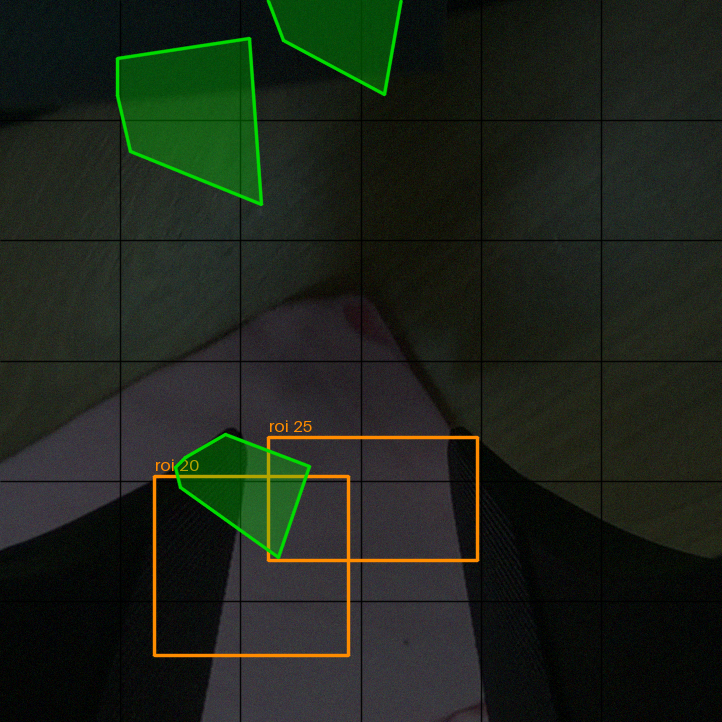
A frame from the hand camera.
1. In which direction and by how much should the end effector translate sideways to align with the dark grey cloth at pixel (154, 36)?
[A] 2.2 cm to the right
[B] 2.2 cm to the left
[B]
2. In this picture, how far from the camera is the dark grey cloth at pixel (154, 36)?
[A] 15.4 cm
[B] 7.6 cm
[B]
